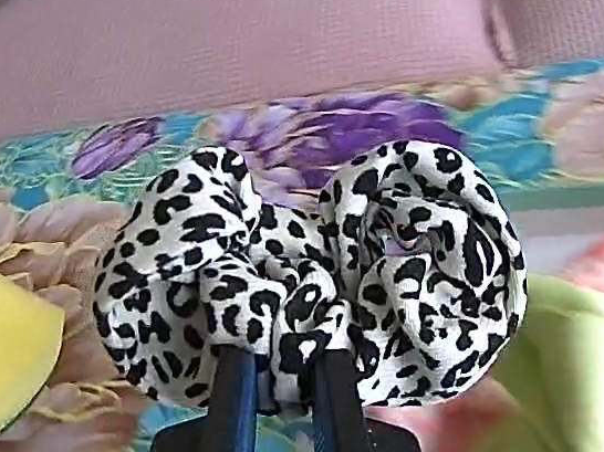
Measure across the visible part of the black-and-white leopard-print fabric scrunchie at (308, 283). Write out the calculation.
Real size ≈ 8.7 cm
Edge pixels: (93, 281), (526, 268)
Size in the image = √((526 − 93)² + (281 − 268)²) = 433 px
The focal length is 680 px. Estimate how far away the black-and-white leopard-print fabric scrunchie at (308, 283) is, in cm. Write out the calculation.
Depth = focal length × real size ÷ size in the image = 680 × 8.7 ÷ 433 = 13.7 cm
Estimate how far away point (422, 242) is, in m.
0.131
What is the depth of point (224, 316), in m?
0.121
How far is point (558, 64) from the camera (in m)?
0.422
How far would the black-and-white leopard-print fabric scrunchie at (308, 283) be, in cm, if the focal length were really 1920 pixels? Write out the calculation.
Depth = focal length × real size ÷ size in the image = 1920 × 8.7 ÷ 433 = 38.6 cm
